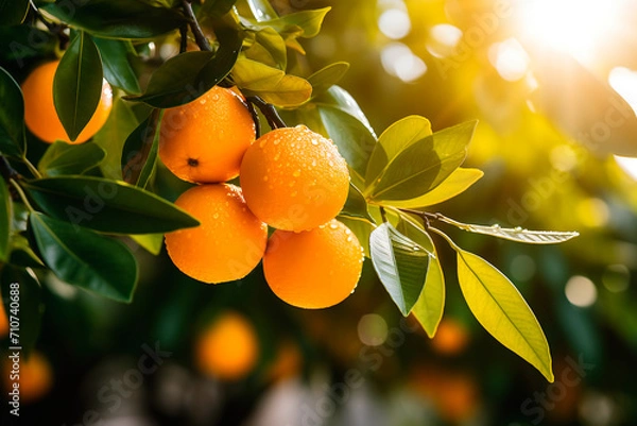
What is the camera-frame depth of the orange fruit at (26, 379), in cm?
148.9
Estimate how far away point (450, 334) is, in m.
1.602
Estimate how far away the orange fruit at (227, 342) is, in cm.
151.2
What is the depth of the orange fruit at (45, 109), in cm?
76.0
